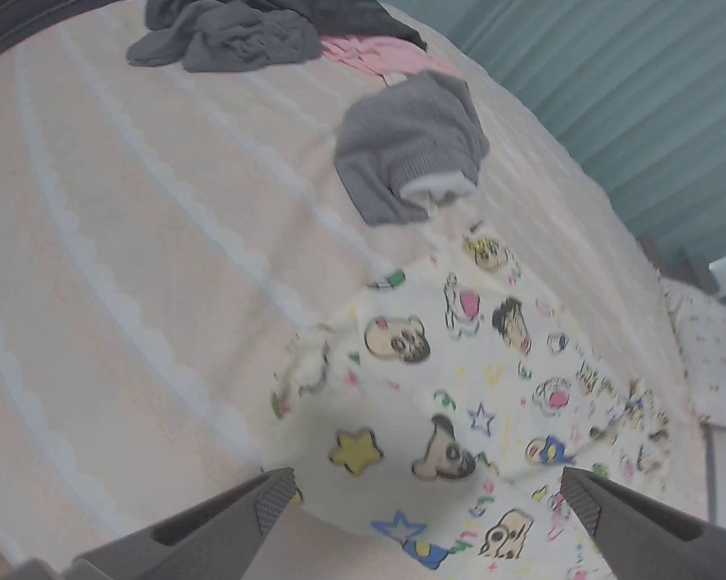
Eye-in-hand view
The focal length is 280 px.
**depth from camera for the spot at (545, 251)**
0.364 m.

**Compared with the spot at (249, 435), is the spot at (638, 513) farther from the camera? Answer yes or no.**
No.

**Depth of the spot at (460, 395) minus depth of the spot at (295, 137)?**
-0.076 m.

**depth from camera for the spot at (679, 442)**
0.310 m.

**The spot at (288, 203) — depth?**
0.224 m.

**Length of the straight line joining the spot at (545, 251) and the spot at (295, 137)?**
0.355 m.

